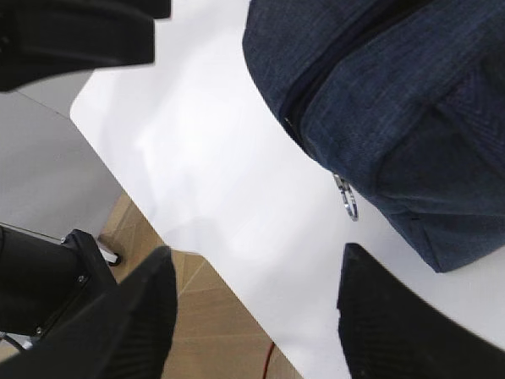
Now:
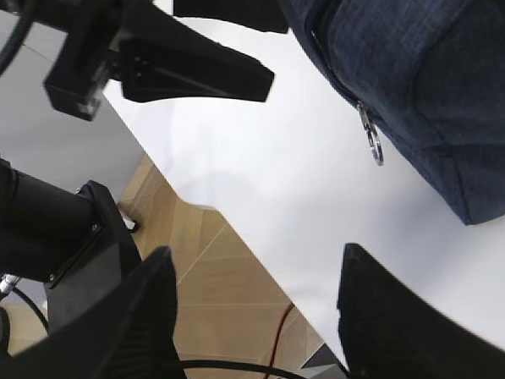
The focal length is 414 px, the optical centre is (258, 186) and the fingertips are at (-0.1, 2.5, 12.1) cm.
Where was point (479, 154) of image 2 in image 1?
[441, 220]
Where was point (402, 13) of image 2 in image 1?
[362, 121]
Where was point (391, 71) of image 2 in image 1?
[356, 167]
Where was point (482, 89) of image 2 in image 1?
[436, 183]
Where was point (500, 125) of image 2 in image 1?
[454, 204]
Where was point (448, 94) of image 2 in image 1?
[407, 186]
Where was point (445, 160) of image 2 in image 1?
[412, 222]
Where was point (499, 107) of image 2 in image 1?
[451, 194]
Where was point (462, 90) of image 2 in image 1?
[418, 183]
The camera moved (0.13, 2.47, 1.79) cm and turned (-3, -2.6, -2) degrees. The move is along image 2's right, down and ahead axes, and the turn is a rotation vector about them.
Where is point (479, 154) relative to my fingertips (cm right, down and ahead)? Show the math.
Match in image 1: (441, 220)
Lens distortion: small
Without the rotation = (441, 220) rotated by (3, 2.6, 2) degrees = (462, 206)
Disparity in y = 206 - 154 = 52 px
Pixels from centre = 206 - 186 = 20 px
Depth = (focal length * move down - pixels from centre * move ahead) / disparity = (414 * 2.47 - 20 * 1.79) / 52 = (1022.58 - 35.8) / 52 = 986.78 / 52 = 19.0 cm
Right of the camera = (x - centre x) * depth / focal length = (479 - 258) * 19.0 / 414 = 10.1 cm
Down from the camera = (y - centre y) * depth / focal length = (154 - 186) * 19.0 / 414 = -1.5 cm
Offset = (right, down, depth) - fingertips = (10.1, -1.5, 19.0) - (-0.1, 2.5, 12.1) = (10.2, -4.0, 6.9) cm
Between the fingers? no
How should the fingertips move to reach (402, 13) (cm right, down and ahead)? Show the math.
Match in image 1: (362, 121)
Lens distortion: small
Without the rotation = (362, 121) rotated by (3, 2.6, 2) degrees = (386, 102)
Disparity in y = 102 - 13 = 89 px
Pixels from centre = 102 - 186 = -84 px
Depth = (focal length * move down - pixels from centre * move ahead) / disparity = (414 * 2.47 - (-84) * 1.79) / 89 = (1022.58 - (-150.36)) / 89 = 1172.94 / 89 = 13.2 cm
Right of the camera = (x - centre x) * depth / focal length = (402 - 258) * 13.2 / 414 = 4.6 cm
Down from the camera = (y - centre y) * depth / focal length = (13 - 186) * 13.2 / 414 = -5.5 cm
Offset = (right, down, depth) - fingertips = (4.6, -5.5, 13.2) - (-0.1, 2.5, 12.1) = (4.7, -8.0, 1.1) cm
Between the fingers? no
